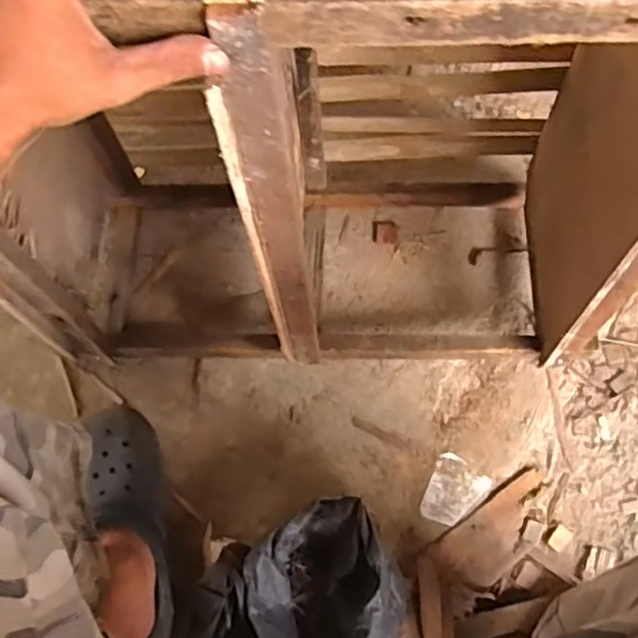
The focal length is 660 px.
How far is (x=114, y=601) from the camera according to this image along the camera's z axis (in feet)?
2.10

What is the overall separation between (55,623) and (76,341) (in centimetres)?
42.2

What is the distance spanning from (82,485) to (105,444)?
0.16 m

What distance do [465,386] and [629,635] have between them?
51.3cm

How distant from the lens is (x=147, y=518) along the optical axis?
2.423 feet

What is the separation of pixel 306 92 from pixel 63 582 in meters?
0.54

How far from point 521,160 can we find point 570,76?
0.25 m

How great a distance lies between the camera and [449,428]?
0.83 m

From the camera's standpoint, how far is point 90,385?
33.83 inches

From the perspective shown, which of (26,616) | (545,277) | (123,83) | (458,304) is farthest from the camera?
(458,304)

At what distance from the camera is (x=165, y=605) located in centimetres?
70.9

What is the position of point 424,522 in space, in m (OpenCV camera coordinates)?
(0.129, 0.248, 0.787)

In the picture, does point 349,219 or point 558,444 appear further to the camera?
point 349,219

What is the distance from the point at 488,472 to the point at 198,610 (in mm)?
381

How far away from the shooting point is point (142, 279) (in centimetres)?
90.6

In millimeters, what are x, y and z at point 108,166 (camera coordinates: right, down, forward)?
(-272, -193, 877)

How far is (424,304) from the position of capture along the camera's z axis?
89.6 centimetres

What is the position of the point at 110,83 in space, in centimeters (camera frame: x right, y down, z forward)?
(-10.4, -11.7, 34.2)

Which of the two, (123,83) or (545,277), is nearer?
(123,83)

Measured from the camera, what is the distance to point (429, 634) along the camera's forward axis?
2.390 ft

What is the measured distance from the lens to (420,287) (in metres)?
0.91

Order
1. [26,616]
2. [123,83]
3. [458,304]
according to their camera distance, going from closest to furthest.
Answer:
[123,83], [26,616], [458,304]

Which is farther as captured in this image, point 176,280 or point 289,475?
point 176,280
